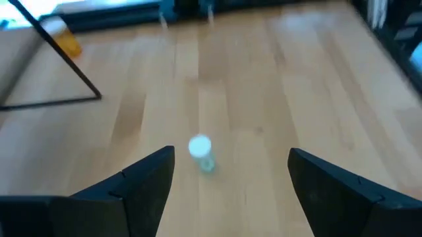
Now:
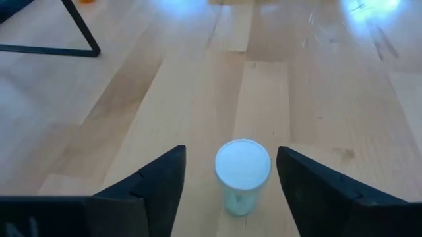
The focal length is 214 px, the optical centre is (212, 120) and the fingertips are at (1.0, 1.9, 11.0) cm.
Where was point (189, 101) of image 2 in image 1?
[170, 117]
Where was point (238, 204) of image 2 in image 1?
[206, 165]
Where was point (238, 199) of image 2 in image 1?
[206, 163]
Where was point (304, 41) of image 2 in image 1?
[233, 60]
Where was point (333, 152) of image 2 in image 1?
[252, 131]
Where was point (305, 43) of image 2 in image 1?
[234, 62]
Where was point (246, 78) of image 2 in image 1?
[200, 94]
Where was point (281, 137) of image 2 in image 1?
[224, 128]
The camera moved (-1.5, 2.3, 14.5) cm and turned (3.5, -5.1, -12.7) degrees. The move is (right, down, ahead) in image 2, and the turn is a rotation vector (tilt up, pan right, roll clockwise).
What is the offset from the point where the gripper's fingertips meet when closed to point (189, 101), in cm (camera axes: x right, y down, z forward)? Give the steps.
In image 1: (170, 117)
Lens distortion: small
Without the rotation = (170, 117) rotated by (-3.5, 5.1, 12.7) degrees = (190, 123)
Parallax in y = 123 - 101 = 22 px
Pixels from centre = 123 - 120 = 3 px
Depth = (focal length × move down - pixels from centre × move ahead) / parallax = (214 × 2.3 - 3 × 14.5) / 22 = (492.2 - 43.5) / 22 = 448.7 / 22 = 20.4 cm
Right of the camera = (x - centre x) × depth / focal length = (189 - 212) × 20.4 / 214 = -2.2 cm
Down from the camera = (y - centre y) × depth / focal length = (101 - 120) × 20.4 / 214 = -1.8 cm
Offset = (right, down, depth) - fingertips = (-2.2, -1.8, 20.4) - (1.0, 1.9, 11.0) = (-3.2, -3.7, 9.4) cm
Is that point where the fingertips would close? no
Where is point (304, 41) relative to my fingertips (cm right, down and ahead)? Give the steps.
In image 1: (233, 60)
Lens distortion: small
Without the rotation = (233, 60) rotated by (-3.5, 5.1, 12.7) degrees = (263, 81)
Parallax in x = 263 - 304 = -41 px
Pixels from centre = 263 - 212 = 51 px
Depth = (focal length × move right - pixels from centre × move ahead) / parallax = (214 × (-1.5) - 51 × 14.5) / (-41) = (-321 - 739.5) / (-41) = -1060.5 / (-41) = 25.9 cm
Right of the camera ≈ 11.2 cm
Down from the camera ≈ -9.7 cm
Offset = (right, down, depth) - fingertips = (11.2, -9.7, 25.9) - (1.0, 1.9, 11.0) = (10.2, -11.6, 14.9) cm
Is that point where the fingertips would close? no
